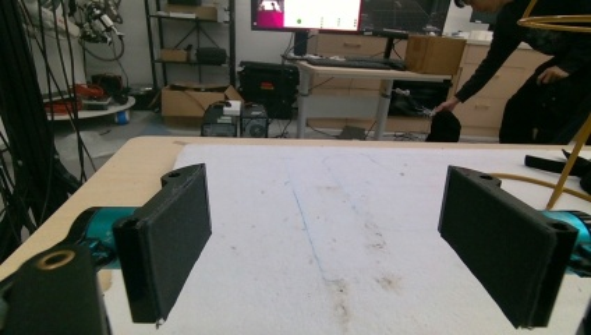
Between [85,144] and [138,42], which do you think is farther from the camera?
[138,42]

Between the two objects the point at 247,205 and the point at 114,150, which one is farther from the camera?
the point at 114,150

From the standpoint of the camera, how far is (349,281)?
214 mm

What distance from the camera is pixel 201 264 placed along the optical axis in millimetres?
221

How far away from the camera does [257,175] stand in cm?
35.9

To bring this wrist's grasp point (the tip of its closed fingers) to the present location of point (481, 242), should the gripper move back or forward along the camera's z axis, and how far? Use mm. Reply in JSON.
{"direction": "back", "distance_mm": 29}

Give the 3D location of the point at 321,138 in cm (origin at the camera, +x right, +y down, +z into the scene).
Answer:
(21.4, -24.2, 255.5)

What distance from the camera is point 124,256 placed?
6.7 centimetres

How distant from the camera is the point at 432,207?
31.7 centimetres

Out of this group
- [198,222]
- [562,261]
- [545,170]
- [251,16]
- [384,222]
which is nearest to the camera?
[562,261]

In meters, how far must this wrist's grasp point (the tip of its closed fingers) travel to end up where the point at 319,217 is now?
0.18

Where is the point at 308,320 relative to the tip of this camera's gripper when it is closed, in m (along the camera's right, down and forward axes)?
(-0.002, 0.085, 0.069)

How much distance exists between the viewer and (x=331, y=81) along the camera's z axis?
2.65m

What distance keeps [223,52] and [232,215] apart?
9.785 ft

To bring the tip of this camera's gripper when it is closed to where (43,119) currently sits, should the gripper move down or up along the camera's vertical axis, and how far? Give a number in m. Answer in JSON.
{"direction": "up", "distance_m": 0.164}

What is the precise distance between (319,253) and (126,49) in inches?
132.46

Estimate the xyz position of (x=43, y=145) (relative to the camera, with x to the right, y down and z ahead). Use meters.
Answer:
(-0.822, -0.071, 0.978)

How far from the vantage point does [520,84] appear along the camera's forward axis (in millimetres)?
2829

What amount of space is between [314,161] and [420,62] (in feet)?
4.76

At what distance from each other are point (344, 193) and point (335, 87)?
2.46 meters

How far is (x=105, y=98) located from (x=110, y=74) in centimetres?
54.4

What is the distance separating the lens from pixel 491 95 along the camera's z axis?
2.86 m

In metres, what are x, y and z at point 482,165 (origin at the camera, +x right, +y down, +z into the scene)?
(0.277, -0.003, 0.445)

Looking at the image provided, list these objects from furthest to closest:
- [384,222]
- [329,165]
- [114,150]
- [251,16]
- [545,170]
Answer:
[114,150], [251,16], [545,170], [329,165], [384,222]

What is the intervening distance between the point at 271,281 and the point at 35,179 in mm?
1149

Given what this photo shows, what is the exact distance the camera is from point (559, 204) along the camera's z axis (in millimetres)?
355

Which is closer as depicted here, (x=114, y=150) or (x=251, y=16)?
(x=251, y=16)
